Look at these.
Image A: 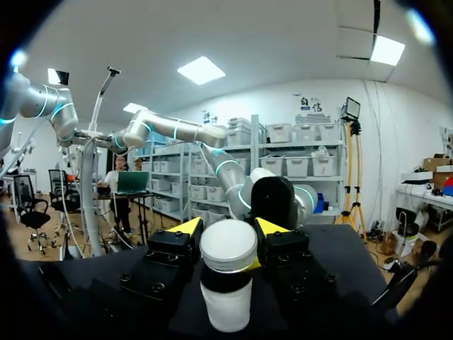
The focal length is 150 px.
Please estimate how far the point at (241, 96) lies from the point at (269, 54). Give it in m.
1.10 m
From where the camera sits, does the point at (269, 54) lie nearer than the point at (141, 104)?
yes
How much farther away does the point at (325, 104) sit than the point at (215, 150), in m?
1.18 m
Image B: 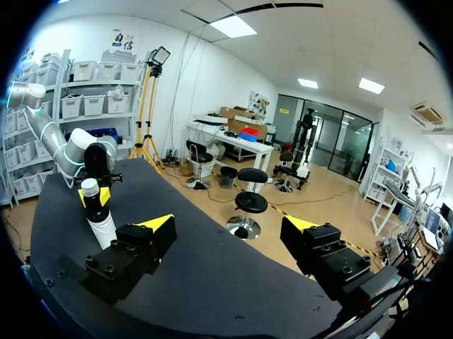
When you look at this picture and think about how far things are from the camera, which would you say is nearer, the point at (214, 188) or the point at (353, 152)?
the point at (214, 188)
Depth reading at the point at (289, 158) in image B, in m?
2.59 m
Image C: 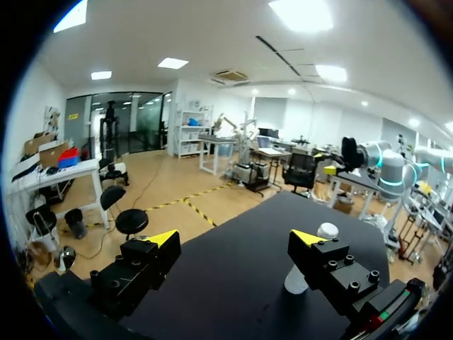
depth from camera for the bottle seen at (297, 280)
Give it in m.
0.27 m
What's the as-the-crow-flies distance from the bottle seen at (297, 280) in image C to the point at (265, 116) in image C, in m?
3.64 m
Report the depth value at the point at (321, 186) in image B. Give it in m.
2.86 m
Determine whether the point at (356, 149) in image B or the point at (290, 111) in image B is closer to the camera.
the point at (356, 149) in image B
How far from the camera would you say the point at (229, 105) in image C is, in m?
3.87 m
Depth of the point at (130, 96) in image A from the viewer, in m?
2.64 m
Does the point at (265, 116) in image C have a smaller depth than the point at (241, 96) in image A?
no
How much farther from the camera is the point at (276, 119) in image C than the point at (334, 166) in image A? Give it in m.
1.54 m
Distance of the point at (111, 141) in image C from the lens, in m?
2.02 m
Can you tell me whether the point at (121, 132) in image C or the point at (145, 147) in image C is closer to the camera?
the point at (121, 132) in image C
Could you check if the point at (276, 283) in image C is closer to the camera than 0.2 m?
no
